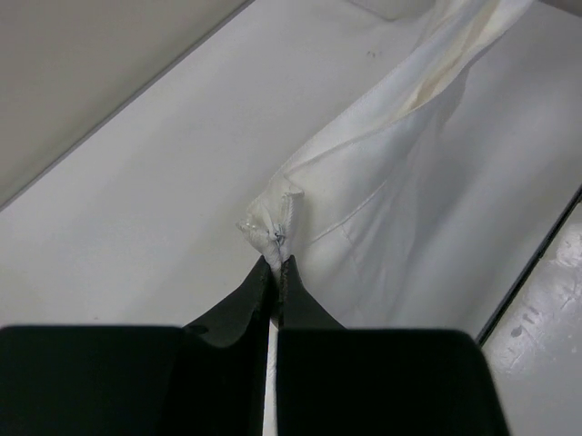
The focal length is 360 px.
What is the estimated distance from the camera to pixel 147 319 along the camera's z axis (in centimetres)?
51.1

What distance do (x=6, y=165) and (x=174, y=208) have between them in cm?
29.7

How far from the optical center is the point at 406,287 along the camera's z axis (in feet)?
1.612

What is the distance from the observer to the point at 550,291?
466 mm

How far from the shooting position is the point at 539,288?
0.469 meters

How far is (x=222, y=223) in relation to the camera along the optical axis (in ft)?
1.830

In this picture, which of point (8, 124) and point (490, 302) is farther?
point (8, 124)

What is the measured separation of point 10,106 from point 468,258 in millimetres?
719

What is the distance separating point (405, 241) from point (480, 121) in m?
0.257

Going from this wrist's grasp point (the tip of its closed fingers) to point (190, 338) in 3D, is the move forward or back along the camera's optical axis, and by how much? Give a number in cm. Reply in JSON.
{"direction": "back", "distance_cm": 11.1}

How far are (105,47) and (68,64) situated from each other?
6.8cm

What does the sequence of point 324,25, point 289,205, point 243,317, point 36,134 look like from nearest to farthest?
point 243,317
point 289,205
point 36,134
point 324,25

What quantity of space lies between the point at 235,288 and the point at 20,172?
0.444 meters

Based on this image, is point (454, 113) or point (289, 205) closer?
point (289, 205)

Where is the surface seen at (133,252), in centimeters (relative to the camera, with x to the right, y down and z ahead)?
(-24.6, 4.8, 55.5)

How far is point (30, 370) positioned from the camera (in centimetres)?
3.2

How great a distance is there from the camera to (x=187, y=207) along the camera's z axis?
1.892ft

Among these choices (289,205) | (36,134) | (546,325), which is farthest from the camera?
(36,134)

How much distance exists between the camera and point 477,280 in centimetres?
48.6

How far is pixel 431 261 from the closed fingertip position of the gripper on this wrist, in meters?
0.409

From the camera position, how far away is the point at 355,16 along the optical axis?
712 mm

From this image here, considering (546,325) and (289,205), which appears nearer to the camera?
(289,205)

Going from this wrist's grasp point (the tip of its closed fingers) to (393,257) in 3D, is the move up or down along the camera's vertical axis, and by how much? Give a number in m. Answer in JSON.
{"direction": "down", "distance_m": 0.033}

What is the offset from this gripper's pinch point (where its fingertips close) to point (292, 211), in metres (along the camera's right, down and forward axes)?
(0.007, -0.021, -0.002)

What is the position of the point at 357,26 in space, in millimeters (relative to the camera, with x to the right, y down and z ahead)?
(132, -385, 700)

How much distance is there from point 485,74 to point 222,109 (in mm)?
471

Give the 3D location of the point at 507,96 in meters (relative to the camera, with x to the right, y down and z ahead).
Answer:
(0.366, -0.211, 0.597)
